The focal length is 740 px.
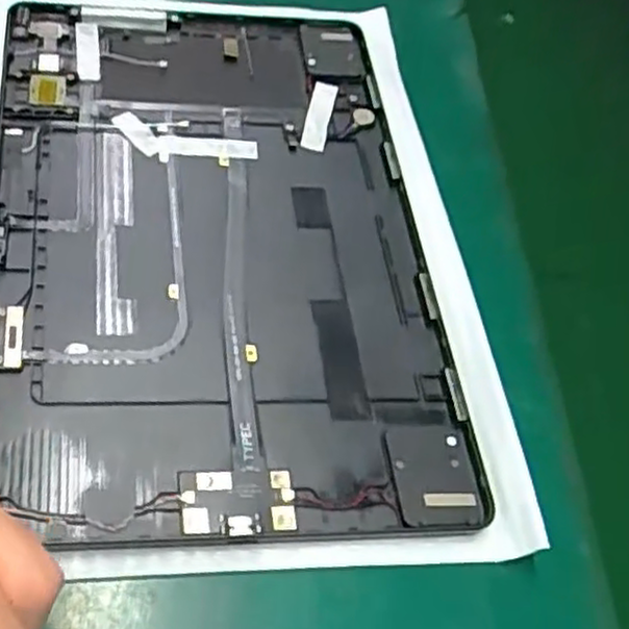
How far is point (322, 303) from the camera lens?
0.29m

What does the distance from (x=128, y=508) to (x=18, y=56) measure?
214 millimetres

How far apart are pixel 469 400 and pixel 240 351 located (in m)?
0.08

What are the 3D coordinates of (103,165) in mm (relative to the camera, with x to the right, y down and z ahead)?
(-87, -61, 302)

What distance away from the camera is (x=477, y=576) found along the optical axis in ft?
0.78

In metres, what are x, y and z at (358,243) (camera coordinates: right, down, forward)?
(0.017, -0.028, 0.311)

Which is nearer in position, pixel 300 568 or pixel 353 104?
pixel 300 568

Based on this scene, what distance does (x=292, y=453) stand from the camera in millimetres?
247

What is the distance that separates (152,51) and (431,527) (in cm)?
24.1

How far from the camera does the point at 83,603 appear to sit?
20.6 cm

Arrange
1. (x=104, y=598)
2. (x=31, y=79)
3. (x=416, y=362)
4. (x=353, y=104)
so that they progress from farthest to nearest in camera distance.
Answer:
(x=353, y=104), (x=31, y=79), (x=416, y=362), (x=104, y=598)

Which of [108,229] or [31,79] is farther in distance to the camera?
[31,79]

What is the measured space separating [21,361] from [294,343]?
0.10m

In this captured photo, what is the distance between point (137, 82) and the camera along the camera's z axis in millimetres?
329

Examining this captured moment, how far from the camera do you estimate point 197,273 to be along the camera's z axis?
0.28 m

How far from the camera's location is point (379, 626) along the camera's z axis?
22.4 cm

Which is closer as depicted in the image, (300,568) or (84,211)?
(300,568)

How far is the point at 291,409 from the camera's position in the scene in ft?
0.84

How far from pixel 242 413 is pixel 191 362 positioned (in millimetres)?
26

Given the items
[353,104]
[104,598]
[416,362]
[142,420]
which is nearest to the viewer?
[104,598]

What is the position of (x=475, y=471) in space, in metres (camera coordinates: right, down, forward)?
(0.053, 0.053, 0.257)

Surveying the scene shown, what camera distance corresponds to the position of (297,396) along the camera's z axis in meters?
0.26

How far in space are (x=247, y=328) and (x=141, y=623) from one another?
11.0 cm
